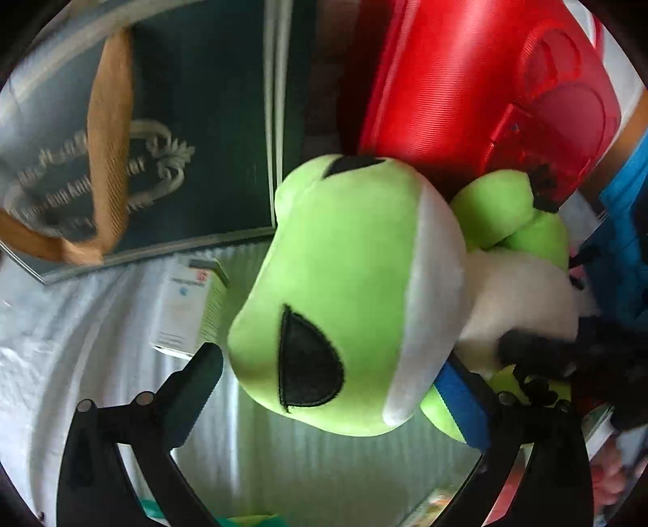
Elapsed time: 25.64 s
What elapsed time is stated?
25.64 s
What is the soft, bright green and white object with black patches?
A plush toy.
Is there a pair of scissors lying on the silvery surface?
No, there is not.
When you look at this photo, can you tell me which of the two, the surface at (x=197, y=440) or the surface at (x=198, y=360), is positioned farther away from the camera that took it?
the surface at (x=197, y=440)
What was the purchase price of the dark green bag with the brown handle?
The photo cannot show what the bag cost.
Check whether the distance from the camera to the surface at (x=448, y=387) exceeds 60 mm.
yes
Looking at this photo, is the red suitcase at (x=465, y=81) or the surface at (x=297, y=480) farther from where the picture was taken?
the surface at (x=297, y=480)
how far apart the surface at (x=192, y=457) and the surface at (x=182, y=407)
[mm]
97 mm
